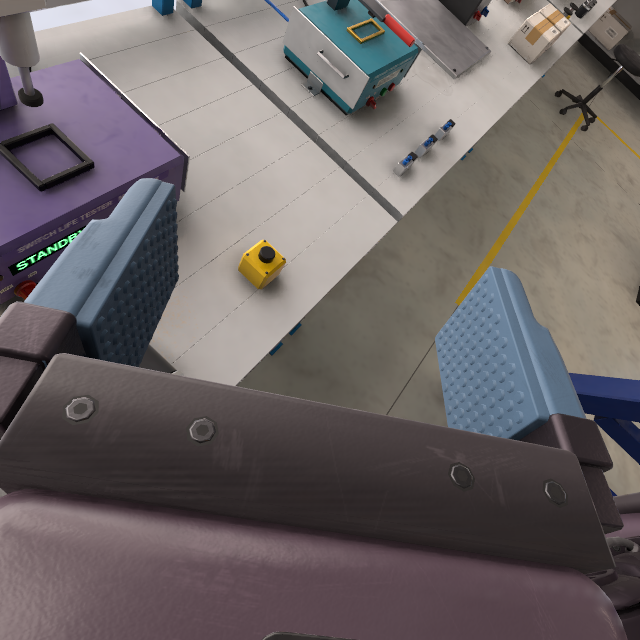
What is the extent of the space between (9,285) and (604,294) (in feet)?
10.656

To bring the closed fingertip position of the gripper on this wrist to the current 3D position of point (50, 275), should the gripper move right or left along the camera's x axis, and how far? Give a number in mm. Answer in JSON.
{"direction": "left", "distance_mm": 56}

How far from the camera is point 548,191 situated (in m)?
3.014

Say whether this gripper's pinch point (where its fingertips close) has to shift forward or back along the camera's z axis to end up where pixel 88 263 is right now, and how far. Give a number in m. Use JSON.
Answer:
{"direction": "back", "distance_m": 0.047}

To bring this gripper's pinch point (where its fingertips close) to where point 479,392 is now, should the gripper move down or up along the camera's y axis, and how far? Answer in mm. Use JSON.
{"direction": "down", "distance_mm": 36}

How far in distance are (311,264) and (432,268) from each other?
5.050 feet

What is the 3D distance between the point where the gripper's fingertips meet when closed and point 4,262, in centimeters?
54.3

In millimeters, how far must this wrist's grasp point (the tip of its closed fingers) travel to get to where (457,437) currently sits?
73

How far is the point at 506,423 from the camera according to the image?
9.8cm

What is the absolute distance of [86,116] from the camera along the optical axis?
0.601 m

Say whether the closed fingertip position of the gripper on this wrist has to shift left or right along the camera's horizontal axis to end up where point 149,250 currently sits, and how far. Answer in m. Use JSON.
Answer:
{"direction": "left", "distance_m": 0.045}

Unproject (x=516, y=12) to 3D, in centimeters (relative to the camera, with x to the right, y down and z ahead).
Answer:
(89.6, -140.2, 181.7)

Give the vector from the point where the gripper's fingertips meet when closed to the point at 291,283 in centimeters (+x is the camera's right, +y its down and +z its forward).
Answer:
(-5.7, -5.5, 63.6)

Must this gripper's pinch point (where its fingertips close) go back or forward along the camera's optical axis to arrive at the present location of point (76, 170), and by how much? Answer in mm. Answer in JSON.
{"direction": "forward", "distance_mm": 418}

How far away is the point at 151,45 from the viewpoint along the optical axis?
87.5 centimetres

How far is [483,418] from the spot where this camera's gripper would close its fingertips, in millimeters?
64

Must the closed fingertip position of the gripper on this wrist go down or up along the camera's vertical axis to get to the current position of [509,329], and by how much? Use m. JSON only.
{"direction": "down", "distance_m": 0.018}

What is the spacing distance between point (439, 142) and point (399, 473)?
126.1 centimetres

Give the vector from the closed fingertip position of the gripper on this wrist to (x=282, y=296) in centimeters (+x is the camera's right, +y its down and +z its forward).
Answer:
(-7.2, -2.9, 61.7)

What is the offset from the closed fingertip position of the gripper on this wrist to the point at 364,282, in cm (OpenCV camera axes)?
(21.8, -17.0, 183.8)
